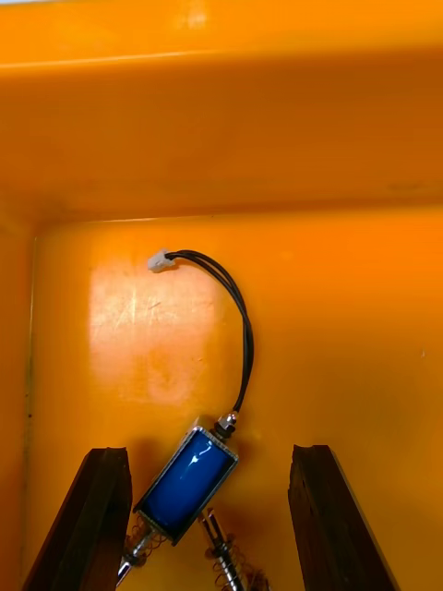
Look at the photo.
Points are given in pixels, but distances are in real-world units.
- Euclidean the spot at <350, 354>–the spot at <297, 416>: 26 mm.
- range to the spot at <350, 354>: 116 mm.
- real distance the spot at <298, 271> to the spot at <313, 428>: 51 mm.
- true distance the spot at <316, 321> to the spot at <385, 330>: 22 mm.
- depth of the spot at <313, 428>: 113 mm.
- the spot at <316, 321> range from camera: 119 mm.
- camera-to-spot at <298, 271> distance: 122 mm.
